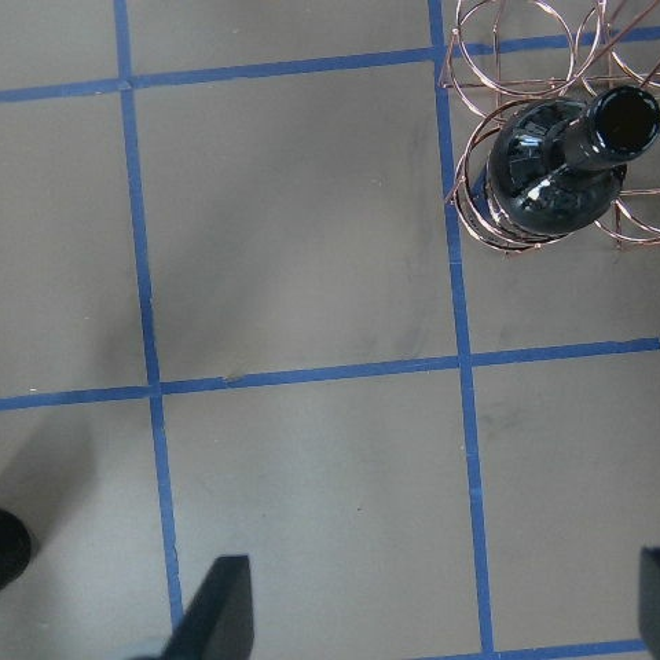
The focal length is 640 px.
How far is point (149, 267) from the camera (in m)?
0.495
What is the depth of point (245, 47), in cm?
48.9
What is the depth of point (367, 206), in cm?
49.3
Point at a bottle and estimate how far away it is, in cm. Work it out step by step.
Position in the image: (550, 179)
Edges: (510, 118), (620, 191)
Size in pixels = √((620 - 510)² + (191 - 118)²) = 132 px
Real size ≈ 6.8 cm
Distance = focal length · real size / size in pixels = 640 · 6.8 / 132 = 33.0 cm
